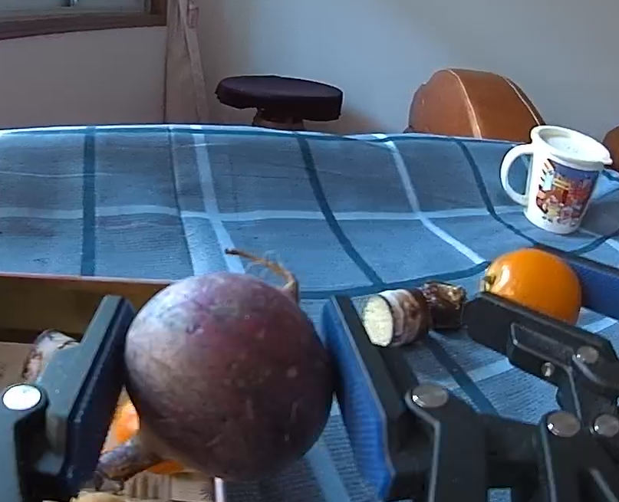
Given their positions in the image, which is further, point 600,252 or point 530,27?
point 530,27

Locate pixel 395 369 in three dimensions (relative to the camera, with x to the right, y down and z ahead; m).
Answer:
(0.018, 0.025, 0.094)

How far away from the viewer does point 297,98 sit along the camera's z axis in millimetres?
2021

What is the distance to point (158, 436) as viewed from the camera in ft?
0.29

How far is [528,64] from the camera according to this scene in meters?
2.25

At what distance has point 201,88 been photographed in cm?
231.9

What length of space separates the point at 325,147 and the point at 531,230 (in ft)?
0.81

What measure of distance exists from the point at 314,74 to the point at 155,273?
7.710 ft

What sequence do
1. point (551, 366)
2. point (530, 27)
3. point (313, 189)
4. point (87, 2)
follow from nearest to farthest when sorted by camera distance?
point (551, 366)
point (313, 189)
point (87, 2)
point (530, 27)

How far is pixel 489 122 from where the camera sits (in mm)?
1313

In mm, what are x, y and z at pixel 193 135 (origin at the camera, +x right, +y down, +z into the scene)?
(-109, -109, 424)

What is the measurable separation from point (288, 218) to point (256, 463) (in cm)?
32.2

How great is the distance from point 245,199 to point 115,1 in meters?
1.89

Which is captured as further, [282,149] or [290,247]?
[282,149]

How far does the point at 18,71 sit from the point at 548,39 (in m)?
2.55

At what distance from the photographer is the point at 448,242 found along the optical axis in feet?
1.38

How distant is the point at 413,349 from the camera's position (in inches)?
11.18

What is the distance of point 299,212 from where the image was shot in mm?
413

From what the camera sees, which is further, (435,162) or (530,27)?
(530,27)

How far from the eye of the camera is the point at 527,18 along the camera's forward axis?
2.14 metres

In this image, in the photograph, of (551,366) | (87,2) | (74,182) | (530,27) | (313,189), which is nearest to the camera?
(551,366)

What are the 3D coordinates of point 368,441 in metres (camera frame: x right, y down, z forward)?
(0.012, 0.036, 0.083)
